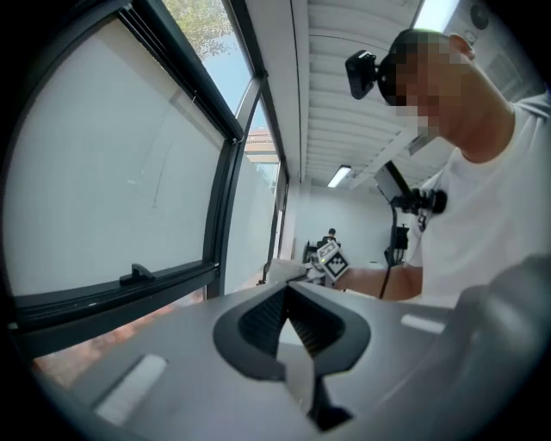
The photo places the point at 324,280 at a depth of 0.340 m.
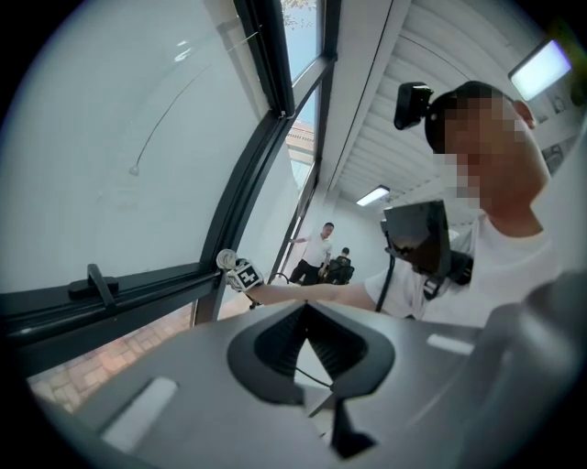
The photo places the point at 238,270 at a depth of 0.399 m.
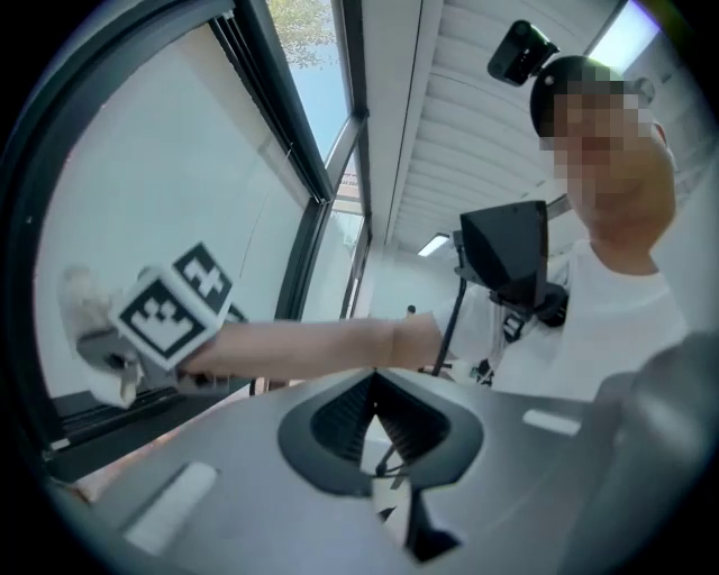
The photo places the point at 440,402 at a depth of 0.060 m.
